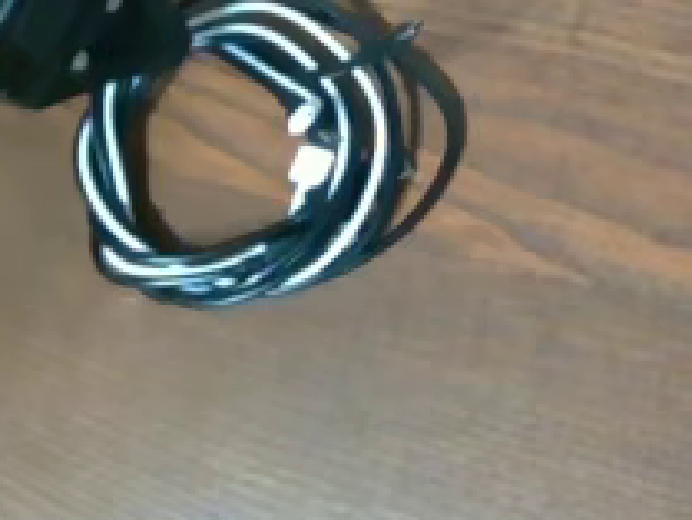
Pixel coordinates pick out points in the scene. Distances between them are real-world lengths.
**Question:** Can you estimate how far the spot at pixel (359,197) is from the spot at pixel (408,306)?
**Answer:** Straight line: 0.042 m.

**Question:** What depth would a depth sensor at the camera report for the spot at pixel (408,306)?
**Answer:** Looks like 0.379 m.

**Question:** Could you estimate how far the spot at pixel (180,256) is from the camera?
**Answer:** The camera is 0.391 m from the spot at pixel (180,256).

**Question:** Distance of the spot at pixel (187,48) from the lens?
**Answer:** I'd estimate 0.383 m.

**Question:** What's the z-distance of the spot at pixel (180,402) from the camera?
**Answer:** I'd estimate 0.394 m.

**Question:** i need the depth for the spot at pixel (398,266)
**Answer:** The camera is 0.384 m from the spot at pixel (398,266).

